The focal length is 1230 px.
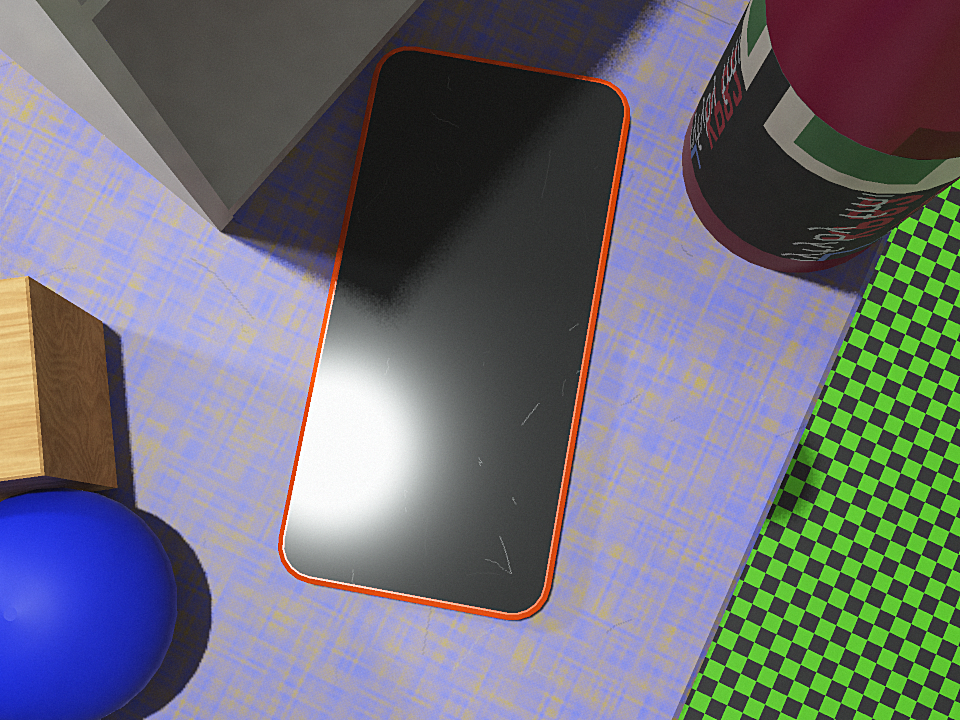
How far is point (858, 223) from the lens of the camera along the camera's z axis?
30.5 cm

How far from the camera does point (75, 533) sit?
29.5cm

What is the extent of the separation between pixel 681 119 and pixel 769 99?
9.6 cm

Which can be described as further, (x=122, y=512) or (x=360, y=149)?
(x=360, y=149)

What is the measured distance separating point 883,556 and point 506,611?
877 mm

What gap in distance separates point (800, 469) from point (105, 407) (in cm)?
89.3

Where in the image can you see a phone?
(457,334)

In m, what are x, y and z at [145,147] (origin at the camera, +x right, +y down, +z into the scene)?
(-0.081, -0.052, 0.298)

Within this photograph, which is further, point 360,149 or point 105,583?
point 360,149

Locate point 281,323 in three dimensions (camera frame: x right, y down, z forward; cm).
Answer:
(-5.8, -1.1, 35.6)

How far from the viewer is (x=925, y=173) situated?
264 mm

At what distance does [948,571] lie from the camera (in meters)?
1.12

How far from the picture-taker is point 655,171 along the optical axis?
364mm

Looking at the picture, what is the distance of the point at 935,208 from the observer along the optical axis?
1177mm

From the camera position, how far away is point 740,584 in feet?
3.68

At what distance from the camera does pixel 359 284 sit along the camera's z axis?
1.147 ft

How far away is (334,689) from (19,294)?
13.6 cm
